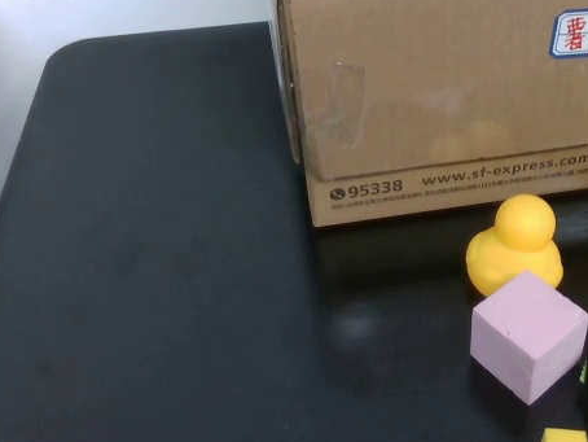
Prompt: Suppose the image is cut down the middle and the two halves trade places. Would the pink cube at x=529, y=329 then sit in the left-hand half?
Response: yes

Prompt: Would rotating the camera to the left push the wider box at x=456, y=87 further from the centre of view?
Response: yes

